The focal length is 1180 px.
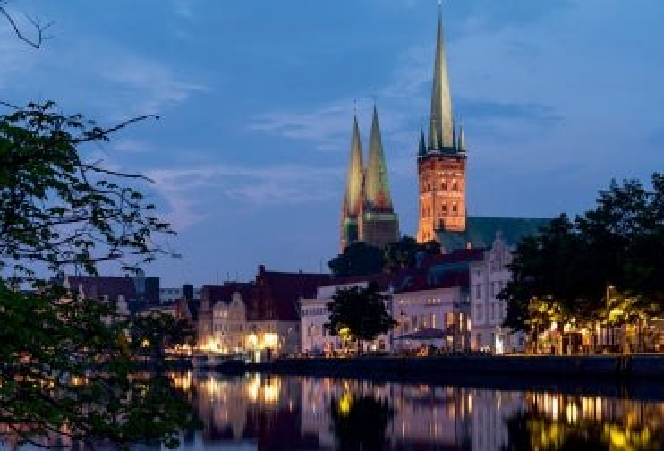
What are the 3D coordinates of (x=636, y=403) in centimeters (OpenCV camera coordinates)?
(1306, 763, 4950)

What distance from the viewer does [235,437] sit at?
3982cm

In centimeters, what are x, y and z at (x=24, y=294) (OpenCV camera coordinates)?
(-317, 73, 1260)

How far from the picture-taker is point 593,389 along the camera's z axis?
65.6m

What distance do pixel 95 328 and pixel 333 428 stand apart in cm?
3062

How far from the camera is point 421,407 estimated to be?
55670 mm

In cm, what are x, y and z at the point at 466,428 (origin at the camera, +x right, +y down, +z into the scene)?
(461, 699, 4014)

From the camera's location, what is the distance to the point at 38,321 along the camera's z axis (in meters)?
12.4

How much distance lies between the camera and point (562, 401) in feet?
177

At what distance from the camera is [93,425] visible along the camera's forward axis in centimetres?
1293

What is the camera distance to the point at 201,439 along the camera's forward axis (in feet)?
129

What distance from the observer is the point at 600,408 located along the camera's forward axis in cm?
4693

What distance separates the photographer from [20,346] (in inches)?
478
